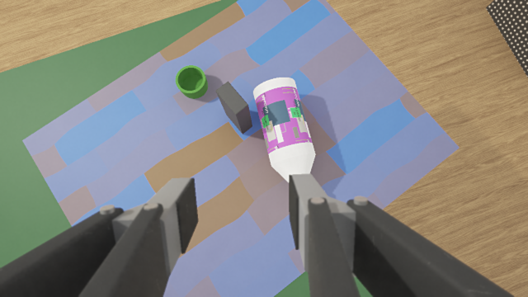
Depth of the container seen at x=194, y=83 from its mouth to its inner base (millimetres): 25
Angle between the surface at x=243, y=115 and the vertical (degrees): 0
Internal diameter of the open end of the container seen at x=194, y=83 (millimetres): 42
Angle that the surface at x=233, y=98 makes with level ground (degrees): 0
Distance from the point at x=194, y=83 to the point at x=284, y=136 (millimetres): 199
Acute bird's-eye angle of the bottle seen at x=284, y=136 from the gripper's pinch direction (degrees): 78
